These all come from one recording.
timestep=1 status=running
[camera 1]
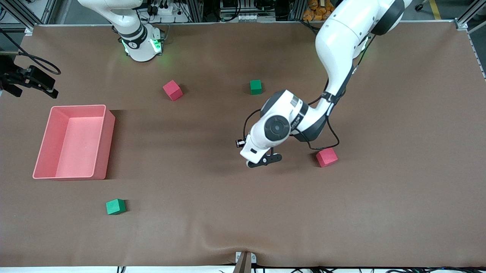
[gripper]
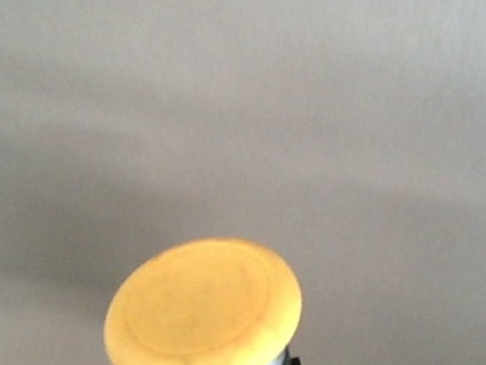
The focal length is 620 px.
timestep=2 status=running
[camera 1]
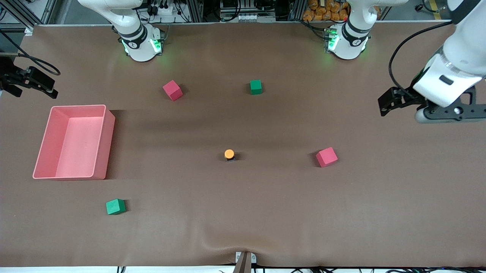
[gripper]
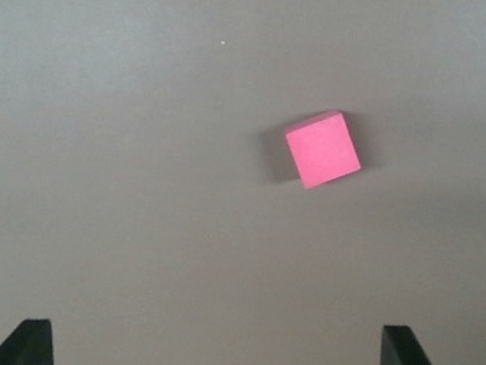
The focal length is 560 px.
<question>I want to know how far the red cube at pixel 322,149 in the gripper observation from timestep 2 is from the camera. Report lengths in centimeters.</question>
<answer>That's 55.2 centimeters.</answer>
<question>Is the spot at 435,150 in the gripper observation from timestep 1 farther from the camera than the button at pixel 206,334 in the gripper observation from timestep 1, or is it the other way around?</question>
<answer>The spot at 435,150 in the gripper observation from timestep 1 is further away.</answer>
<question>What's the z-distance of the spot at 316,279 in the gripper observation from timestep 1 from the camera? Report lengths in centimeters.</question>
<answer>About 26.5 centimeters.</answer>
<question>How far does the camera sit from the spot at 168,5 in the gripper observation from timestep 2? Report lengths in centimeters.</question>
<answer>I'd say 59.0 centimeters.</answer>
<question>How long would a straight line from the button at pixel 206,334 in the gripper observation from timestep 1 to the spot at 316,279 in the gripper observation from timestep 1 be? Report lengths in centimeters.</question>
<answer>Around 16.2 centimeters.</answer>
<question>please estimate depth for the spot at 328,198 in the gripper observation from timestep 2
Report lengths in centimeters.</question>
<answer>It's 62.0 centimeters away.</answer>
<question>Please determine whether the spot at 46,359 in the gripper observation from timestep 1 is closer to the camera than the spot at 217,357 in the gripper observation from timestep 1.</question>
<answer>no</answer>
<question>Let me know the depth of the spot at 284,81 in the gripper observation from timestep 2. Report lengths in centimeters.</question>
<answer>It's 59.9 centimeters away.</answer>
